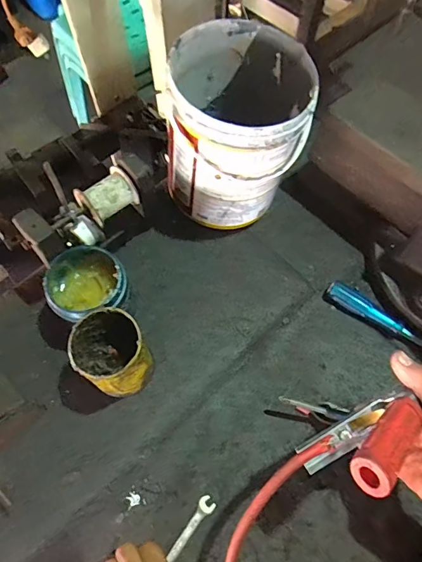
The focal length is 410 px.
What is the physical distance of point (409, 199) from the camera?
50.2 centimetres

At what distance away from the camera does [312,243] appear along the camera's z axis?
61.0 centimetres

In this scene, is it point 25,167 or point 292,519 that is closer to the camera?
point 292,519

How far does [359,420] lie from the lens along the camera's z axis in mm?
391

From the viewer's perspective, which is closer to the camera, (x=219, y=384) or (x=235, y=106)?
(x=219, y=384)

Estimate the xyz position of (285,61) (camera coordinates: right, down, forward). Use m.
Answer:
(0.093, -0.275, 0.518)

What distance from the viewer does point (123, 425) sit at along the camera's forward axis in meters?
0.494

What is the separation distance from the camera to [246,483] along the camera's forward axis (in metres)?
0.475

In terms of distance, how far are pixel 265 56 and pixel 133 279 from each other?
0.337m

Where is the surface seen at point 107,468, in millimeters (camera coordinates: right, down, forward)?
(-120, 217, 479)

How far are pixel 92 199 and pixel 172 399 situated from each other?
0.853 ft

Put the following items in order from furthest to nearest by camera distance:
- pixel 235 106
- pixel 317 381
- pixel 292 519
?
pixel 235 106
pixel 317 381
pixel 292 519

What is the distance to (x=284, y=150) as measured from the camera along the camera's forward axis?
0.502m

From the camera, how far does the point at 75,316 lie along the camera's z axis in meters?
0.476

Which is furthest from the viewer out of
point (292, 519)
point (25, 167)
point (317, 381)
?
point (25, 167)

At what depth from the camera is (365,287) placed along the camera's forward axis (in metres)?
0.583

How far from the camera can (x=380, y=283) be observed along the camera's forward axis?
21.96 inches

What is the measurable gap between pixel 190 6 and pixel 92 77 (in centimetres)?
40.7

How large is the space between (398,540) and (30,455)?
0.428 metres

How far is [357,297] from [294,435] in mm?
198

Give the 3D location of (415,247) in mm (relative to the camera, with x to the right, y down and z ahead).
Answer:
(264, -44, 536)

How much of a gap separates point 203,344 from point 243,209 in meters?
0.195

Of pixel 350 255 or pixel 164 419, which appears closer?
pixel 164 419
